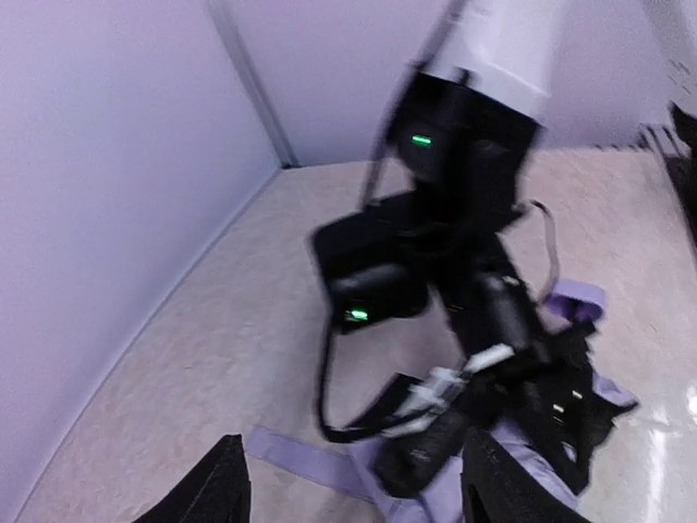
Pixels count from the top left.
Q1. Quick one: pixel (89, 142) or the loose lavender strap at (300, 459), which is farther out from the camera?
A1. Pixel (89, 142), it's more distant.

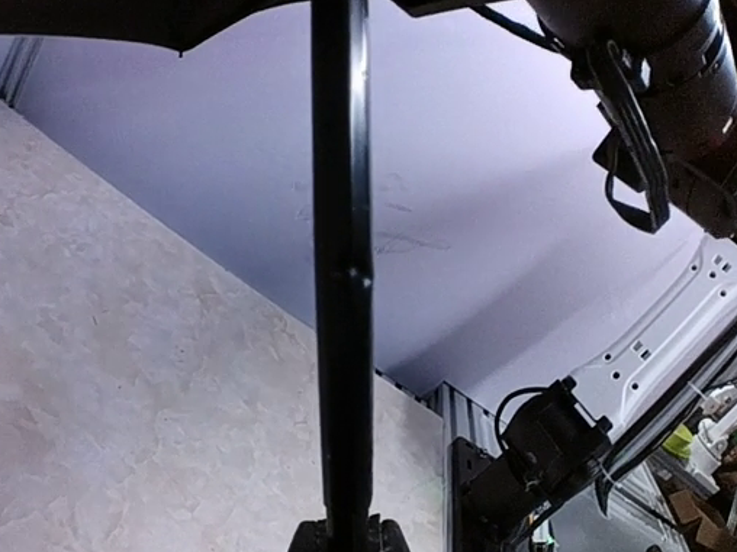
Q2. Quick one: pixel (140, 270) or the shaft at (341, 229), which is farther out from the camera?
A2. Pixel (140, 270), it's more distant.

